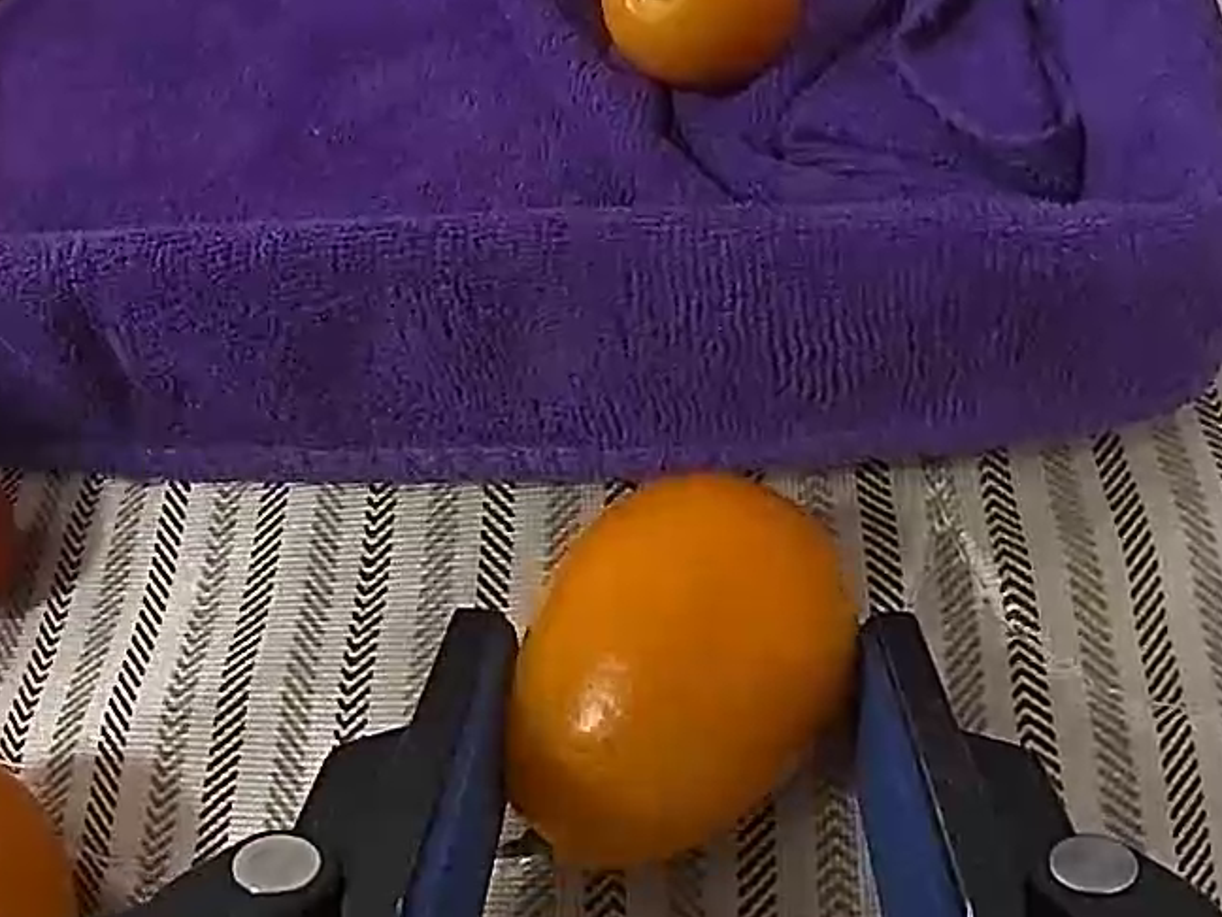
Query: If the robot turned its wrist camera as little as possible so that the purple towel at (297,166) ended up dead centre, would it turn right or left?
Result: Left.
Query: The purple towel at (297,166) should sit in the middle of the final image. Adding canvas is not allowed, only trimming: which side, right or left?
Result: Right.
